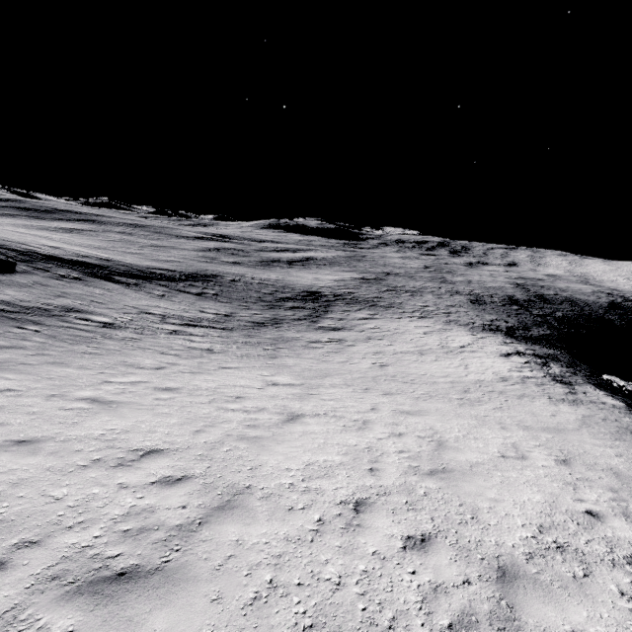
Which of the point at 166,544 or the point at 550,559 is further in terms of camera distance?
the point at 550,559

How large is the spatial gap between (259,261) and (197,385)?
53.8 m

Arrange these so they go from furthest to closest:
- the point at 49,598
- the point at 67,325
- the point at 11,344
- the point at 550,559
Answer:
1. the point at 67,325
2. the point at 11,344
3. the point at 550,559
4. the point at 49,598

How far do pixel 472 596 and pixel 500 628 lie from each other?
391mm

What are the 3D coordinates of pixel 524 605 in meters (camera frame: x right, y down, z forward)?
(2.56, 3.55, 3.87)

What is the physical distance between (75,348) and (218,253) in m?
53.5

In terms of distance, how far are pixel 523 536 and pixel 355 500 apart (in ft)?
8.98

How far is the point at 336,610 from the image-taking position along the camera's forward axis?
138 inches

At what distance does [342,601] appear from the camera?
11.9 feet

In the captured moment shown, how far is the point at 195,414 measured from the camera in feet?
28.0

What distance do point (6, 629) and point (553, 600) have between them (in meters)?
5.96

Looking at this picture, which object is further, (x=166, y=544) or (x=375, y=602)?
(x=166, y=544)

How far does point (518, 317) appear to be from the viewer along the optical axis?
40594 mm

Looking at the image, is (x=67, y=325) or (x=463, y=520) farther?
(x=67, y=325)

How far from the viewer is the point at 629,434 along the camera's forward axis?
35.5ft

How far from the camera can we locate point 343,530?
189 inches

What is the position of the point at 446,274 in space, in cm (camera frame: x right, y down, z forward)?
(2829, -907, 6831)

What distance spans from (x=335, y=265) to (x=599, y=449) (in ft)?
199

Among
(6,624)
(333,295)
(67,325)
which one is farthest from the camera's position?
(333,295)

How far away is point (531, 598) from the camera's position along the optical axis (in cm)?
398

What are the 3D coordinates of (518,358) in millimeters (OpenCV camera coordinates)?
(14008, 2965, 21812)

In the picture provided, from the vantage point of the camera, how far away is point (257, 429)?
8.23 m

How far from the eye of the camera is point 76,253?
109 ft
